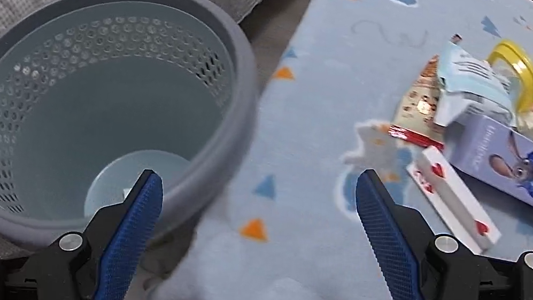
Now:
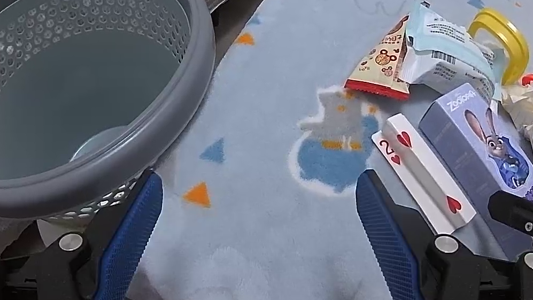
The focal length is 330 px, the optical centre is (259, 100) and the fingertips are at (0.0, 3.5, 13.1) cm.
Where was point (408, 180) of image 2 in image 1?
[441, 207]
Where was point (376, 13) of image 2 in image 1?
[402, 45]
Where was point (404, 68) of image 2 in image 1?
[439, 111]
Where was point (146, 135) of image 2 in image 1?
[205, 173]
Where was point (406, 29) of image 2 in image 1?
[438, 70]
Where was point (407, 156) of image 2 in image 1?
[440, 186]
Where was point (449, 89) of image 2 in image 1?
[475, 122]
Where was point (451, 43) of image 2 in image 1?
[478, 81]
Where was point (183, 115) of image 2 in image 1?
[236, 153]
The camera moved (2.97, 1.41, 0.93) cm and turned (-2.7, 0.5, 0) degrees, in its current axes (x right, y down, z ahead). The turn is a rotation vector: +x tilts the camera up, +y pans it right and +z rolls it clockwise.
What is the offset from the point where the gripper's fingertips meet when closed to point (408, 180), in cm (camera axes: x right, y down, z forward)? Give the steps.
Same point in image 1: (441, 207)
Lens distortion: too large to triangulate
Depth by eye ≈ 19.1 cm
Right of the camera ≈ 9.6 cm
Down from the camera ≈ 5.2 cm
From the fingertips = (right, down, depth) − fingertips = (9.6, 5.2, 19.1) − (0.0, 3.5, 13.1) = (9.6, 1.7, 6.0) cm
Between the fingers? no
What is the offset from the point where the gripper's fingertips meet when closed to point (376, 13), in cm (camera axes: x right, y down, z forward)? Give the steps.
Same point in image 1: (402, 45)
Lens distortion: too large to triangulate
Depth by eye ≈ 30.9 cm
Right of the camera ≈ 11.8 cm
Down from the camera ≈ -8.7 cm
From the fingertips = (right, down, depth) − fingertips = (11.8, -8.7, 30.9) − (0.0, 3.5, 13.1) = (11.8, -12.2, 17.8) cm
Between the fingers? no
